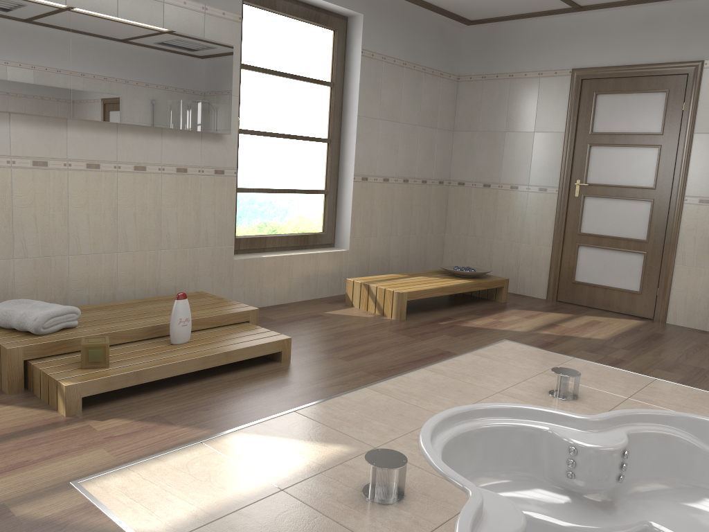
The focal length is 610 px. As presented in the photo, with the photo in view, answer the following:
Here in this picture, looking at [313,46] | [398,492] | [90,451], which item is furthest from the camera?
[313,46]

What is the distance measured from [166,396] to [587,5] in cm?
460

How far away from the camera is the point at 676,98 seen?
5.01 meters

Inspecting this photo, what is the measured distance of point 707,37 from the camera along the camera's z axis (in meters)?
4.82

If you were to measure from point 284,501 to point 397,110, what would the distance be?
4323 millimetres

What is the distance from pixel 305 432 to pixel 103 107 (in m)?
2.29

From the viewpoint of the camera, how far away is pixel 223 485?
7.02 feet

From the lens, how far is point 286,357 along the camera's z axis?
3.53m

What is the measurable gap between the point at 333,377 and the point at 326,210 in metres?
2.41

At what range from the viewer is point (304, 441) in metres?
2.52

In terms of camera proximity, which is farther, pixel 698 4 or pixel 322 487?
pixel 698 4

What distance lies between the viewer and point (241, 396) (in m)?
2.96

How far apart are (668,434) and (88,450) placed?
264 cm

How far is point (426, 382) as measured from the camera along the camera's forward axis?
131 inches

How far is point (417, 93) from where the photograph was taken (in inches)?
232

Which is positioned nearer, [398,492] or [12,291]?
[398,492]

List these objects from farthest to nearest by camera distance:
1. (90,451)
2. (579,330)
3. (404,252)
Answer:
(404,252)
(579,330)
(90,451)

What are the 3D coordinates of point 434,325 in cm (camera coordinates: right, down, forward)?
(60, 45, 458)

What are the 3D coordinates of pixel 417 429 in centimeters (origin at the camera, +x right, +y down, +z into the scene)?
(28, 72, 271)

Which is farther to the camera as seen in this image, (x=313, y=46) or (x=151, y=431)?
(x=313, y=46)

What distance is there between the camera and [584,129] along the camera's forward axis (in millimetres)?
5534

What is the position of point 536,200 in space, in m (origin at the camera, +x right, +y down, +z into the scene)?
(1.74, -0.63, 5.87)

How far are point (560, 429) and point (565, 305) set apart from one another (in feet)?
9.52
